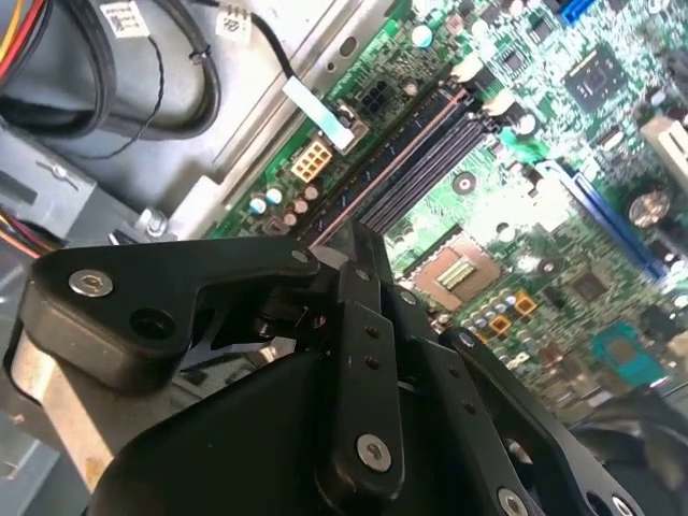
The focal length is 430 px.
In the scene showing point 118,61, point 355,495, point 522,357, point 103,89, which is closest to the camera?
point 355,495

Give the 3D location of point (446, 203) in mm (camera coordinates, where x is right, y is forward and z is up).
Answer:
(53, 219, 28)

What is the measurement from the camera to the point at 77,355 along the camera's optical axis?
2.55 inches

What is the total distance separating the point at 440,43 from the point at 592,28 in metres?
0.065

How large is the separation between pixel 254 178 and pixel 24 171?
0.310 ft

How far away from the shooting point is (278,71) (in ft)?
0.654

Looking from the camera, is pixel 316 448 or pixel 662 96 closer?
pixel 316 448

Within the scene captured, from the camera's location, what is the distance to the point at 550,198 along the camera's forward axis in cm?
21.8

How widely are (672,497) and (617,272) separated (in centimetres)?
11.3

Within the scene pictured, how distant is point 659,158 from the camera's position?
0.208 m

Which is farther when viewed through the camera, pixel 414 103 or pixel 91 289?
pixel 414 103

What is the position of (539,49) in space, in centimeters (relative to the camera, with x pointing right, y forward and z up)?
(8.5, 18.3, 9.0)

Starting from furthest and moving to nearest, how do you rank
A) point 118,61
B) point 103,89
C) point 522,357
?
point 522,357
point 118,61
point 103,89

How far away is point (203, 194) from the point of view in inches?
8.64

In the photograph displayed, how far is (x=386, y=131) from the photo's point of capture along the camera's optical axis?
19.5cm

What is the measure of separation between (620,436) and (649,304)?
87mm

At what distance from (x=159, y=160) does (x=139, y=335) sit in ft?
0.583

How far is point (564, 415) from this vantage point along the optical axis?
0.897 feet

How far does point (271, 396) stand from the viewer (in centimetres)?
7.4

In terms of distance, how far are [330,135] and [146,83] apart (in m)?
0.095

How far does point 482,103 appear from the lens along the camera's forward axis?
0.184 meters

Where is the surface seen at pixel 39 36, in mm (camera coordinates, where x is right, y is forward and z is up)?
(-103, 143, 75)

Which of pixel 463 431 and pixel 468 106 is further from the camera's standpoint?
pixel 468 106
